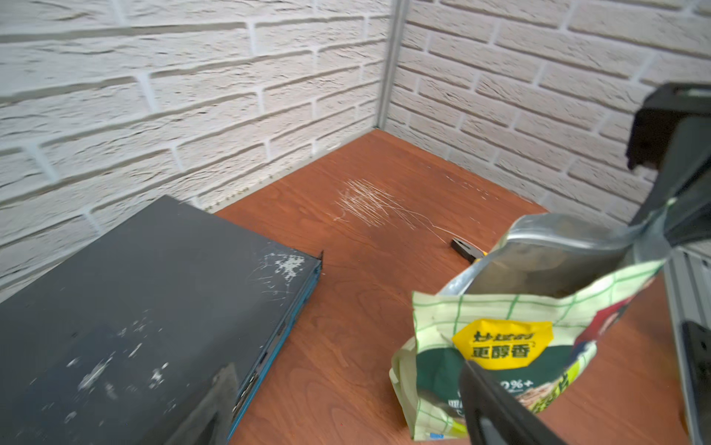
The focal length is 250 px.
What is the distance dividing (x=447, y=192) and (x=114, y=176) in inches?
23.63

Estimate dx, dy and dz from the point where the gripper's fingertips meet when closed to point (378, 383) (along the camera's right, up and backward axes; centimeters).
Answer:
(3.4, -12.2, -20.5)

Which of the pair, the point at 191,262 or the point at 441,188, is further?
the point at 441,188

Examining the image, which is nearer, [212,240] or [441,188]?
[212,240]

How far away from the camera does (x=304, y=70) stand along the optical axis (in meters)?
0.512

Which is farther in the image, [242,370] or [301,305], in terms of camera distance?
[301,305]

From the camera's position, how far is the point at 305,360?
0.307 meters

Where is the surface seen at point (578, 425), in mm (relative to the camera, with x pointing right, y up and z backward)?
(271, -216, -294)

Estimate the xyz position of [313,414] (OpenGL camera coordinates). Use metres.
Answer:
(-0.040, -0.189, -0.273)

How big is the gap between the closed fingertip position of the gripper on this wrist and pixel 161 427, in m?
0.058

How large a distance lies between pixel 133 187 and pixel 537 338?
1.629 ft

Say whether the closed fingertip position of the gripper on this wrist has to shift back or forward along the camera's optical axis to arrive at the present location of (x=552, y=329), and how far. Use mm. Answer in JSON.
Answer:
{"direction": "forward", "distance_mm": 26}

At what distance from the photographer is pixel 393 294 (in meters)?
0.381

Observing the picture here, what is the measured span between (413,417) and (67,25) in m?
0.488

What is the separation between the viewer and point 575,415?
30.1cm

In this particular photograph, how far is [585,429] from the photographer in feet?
0.957

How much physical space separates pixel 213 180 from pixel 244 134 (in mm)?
99

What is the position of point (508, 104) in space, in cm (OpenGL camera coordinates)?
(37.9, 28.1, -59.7)

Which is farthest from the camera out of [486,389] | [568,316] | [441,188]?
[441,188]

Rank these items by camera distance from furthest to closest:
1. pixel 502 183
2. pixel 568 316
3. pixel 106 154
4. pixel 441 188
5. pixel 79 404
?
1. pixel 502 183
2. pixel 441 188
3. pixel 106 154
4. pixel 79 404
5. pixel 568 316

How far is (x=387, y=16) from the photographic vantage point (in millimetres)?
633

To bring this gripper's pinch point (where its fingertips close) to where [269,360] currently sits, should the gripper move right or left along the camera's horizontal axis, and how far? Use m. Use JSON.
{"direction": "left", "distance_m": 0.092}

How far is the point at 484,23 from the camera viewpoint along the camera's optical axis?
1.822 feet

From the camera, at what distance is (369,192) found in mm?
546

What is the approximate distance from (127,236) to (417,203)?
1.632 feet

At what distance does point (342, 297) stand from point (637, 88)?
64.9cm

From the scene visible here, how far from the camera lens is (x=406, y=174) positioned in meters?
0.613
